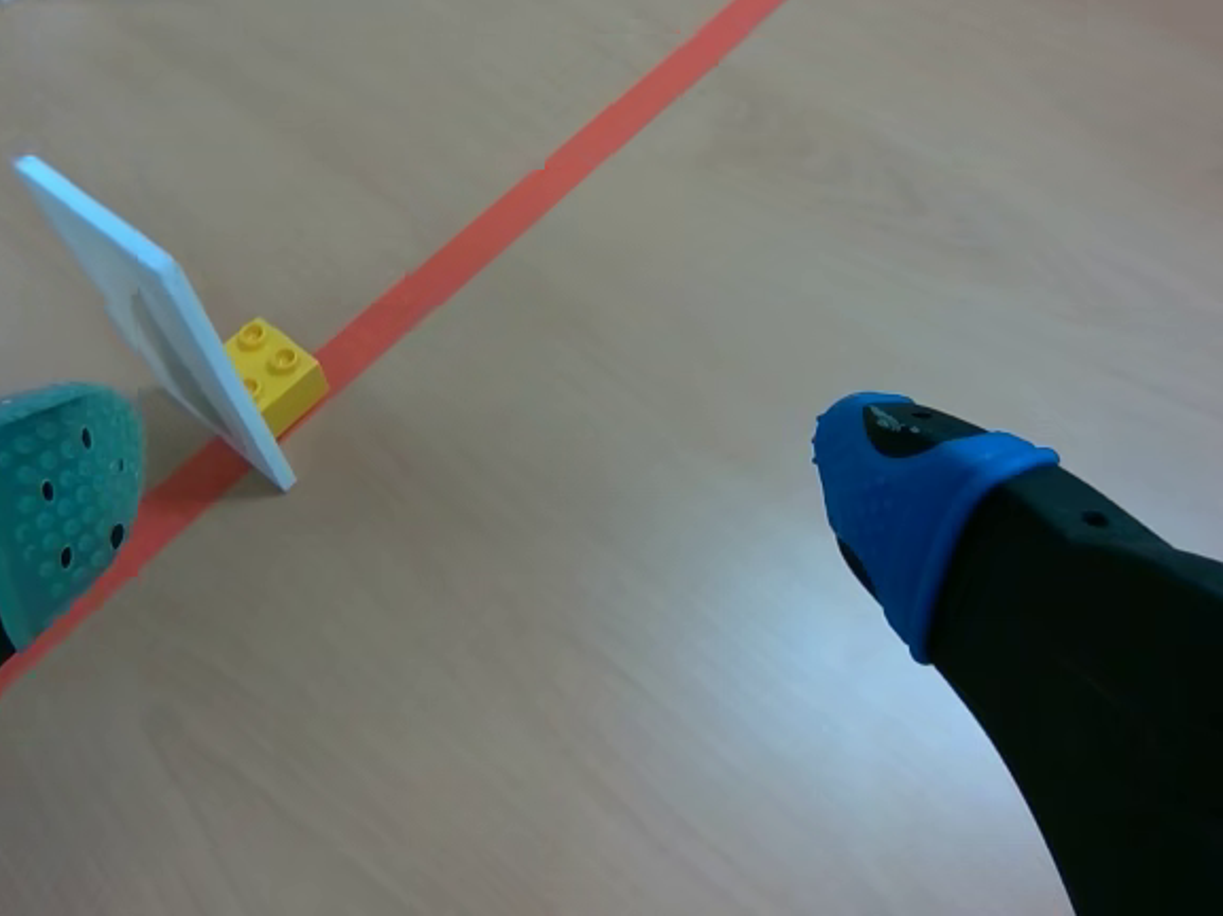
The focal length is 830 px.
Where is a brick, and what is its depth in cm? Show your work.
Position in the image: (274, 372)
Endpoints: (249, 323), (304, 411)
Size in pixels = √((304 − 249)² + (411 − 323)²) = 104 px
Real size ≈ 3.8 cm
Distance from the camera = focal length × real size / size in pixels = 830 × 3.8 / 104 = 30.3 cm
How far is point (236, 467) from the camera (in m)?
0.29
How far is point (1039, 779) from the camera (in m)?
0.08
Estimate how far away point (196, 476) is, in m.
0.29
